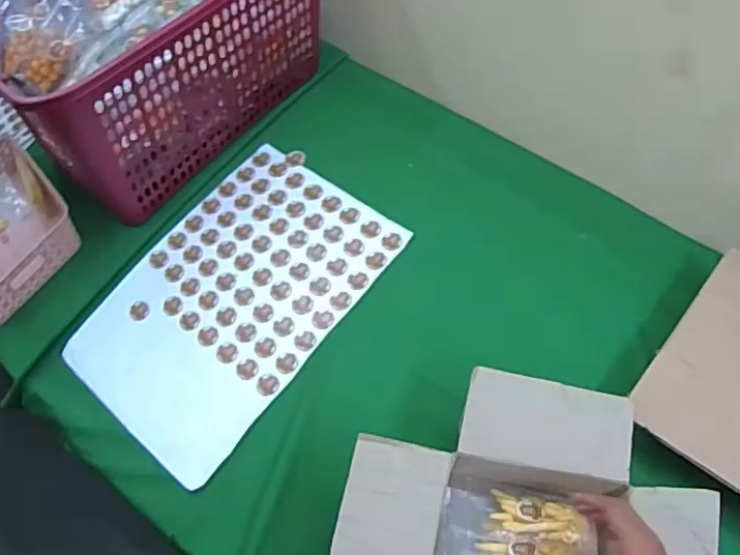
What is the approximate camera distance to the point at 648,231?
0.88 meters

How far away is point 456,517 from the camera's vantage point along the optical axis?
0.65 meters

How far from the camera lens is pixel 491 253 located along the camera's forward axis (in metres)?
0.89

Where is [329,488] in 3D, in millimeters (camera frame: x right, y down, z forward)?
(-58, 255, 747)

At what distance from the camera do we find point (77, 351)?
33.99 inches

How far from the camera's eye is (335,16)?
3.605 ft

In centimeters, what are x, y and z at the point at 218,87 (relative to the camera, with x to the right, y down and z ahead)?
(-23.2, -27.2, 89.3)

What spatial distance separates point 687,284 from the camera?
83.5 centimetres

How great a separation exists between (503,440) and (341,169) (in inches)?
20.45

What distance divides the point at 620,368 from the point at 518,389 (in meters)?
0.19

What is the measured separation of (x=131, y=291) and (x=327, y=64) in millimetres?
526

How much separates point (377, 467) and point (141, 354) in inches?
16.01

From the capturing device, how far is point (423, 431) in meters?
0.77

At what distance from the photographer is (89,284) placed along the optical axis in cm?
91.2

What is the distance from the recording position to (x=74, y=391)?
0.84m

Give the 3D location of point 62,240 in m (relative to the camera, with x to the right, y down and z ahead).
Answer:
(-0.480, -0.051, 0.898)
